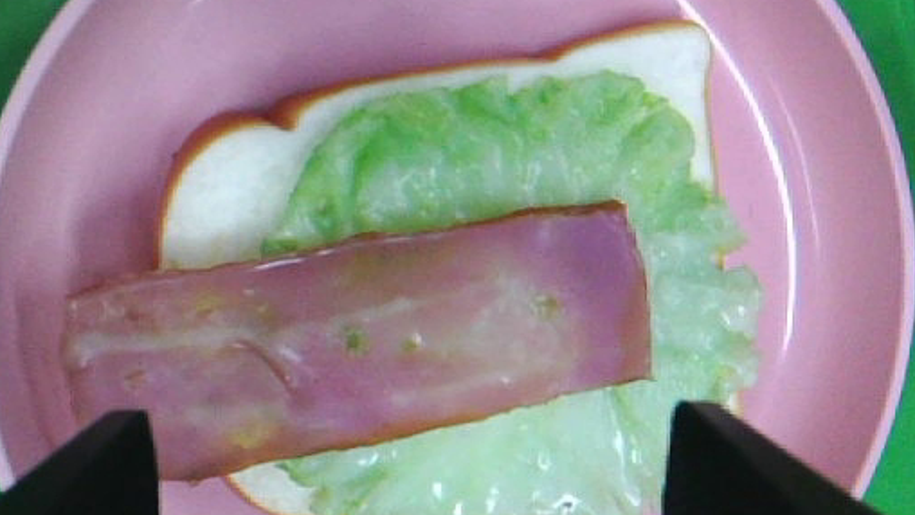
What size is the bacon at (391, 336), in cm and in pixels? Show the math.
True size ≈ 12.6 cm
Edge pixels: (72, 394), (645, 291)
Size in pixels = √((645 - 72)² + (394 - 291)²) = 582 px
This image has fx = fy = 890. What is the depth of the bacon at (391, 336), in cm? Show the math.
Depth = focal length · true size / size in pixels = 890 · 12.6 / 582 = 19.3 cm
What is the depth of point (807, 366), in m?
0.228
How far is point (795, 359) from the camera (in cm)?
22.9
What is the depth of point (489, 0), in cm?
20.7
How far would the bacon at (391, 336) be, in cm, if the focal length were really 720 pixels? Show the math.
Depth = focal length · true size / size in pixels = 720 · 12.6 / 582 = 15.6 cm
